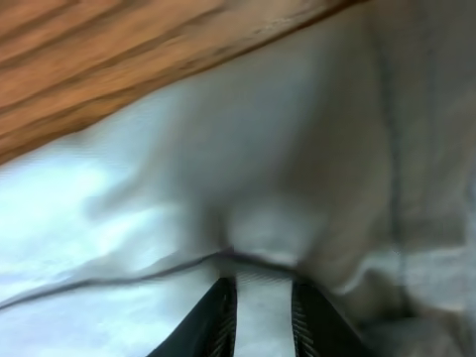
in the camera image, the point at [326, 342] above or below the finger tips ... below
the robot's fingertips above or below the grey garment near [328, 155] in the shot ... below
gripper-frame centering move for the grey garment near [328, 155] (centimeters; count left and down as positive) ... [-1.7, -4.1]
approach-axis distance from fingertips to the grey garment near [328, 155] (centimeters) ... 0.7
